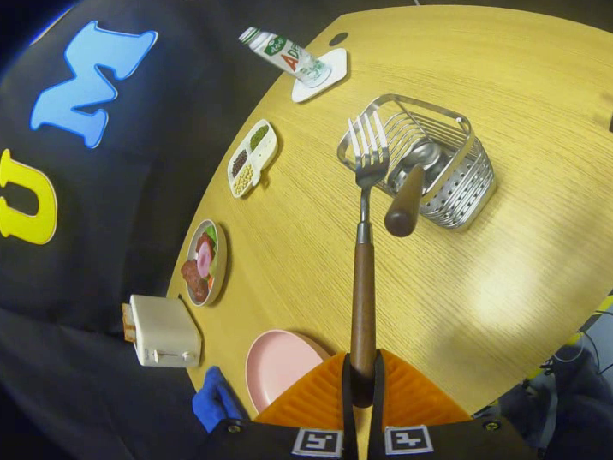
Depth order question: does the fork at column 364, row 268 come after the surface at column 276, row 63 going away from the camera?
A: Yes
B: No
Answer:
B
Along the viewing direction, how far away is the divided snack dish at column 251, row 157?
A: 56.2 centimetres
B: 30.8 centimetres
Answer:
A
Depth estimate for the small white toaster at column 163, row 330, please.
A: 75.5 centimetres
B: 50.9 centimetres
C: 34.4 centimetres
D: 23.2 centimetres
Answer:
B
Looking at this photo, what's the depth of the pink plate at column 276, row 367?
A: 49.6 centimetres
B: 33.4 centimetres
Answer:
B
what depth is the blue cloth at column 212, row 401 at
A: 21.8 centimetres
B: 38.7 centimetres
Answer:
B
